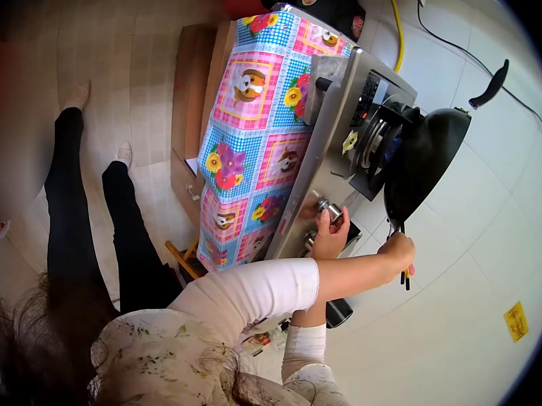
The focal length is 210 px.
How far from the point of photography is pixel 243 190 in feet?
1.42

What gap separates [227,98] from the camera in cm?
33.2

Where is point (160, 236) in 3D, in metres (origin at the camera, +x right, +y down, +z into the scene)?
(-0.696, 0.212, 1.182)

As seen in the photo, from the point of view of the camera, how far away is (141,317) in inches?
5.73

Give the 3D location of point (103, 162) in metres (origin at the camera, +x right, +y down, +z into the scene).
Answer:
(-0.707, -0.179, 0.672)

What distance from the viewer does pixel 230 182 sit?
39.6 cm

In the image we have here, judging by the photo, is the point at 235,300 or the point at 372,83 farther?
the point at 372,83

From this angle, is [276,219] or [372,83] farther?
[276,219]

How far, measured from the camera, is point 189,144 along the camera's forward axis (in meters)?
0.70

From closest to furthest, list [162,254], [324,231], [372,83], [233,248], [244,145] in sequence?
[372,83] → [244,145] → [324,231] → [233,248] → [162,254]

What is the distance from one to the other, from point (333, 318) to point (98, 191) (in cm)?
125.7

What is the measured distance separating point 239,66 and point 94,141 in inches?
28.10

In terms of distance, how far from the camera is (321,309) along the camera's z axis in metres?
0.37

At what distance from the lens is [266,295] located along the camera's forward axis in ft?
0.67

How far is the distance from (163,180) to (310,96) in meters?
0.86

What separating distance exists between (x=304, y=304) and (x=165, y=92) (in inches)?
34.03

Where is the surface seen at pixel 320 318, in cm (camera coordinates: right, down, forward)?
(10.5, 22.9, 36.3)

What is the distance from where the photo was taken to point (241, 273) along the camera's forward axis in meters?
0.21

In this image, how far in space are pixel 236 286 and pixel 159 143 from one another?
857 millimetres

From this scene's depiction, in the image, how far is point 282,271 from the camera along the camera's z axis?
0.714 ft

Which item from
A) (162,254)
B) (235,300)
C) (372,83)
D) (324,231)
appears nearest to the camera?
(235,300)

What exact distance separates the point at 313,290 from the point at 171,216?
1.13 meters
